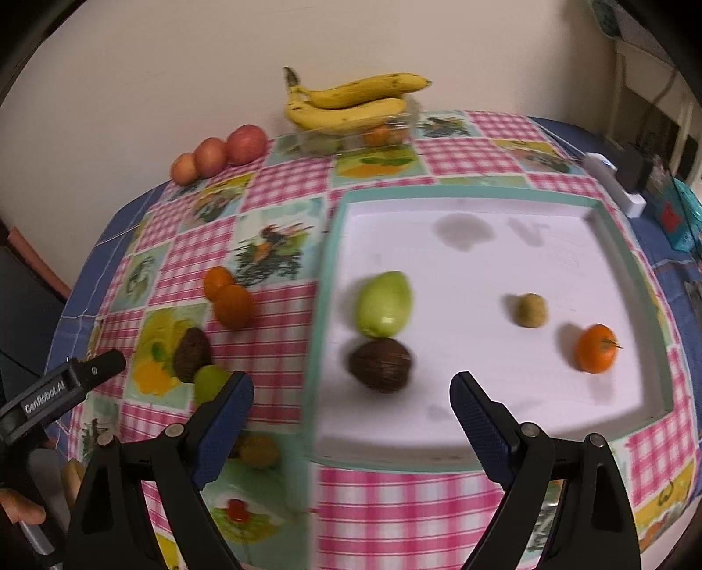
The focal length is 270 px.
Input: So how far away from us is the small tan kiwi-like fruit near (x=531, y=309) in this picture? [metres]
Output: 0.158m
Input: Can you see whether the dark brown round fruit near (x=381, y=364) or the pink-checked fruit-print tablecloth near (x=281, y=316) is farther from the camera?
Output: the pink-checked fruit-print tablecloth
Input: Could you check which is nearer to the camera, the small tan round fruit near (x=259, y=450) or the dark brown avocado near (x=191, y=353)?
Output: the small tan round fruit
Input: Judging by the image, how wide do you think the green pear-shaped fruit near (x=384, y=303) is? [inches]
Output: 1.5in
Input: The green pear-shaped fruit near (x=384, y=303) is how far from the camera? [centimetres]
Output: 16.8cm
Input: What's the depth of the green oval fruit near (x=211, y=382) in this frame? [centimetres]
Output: 17.0cm
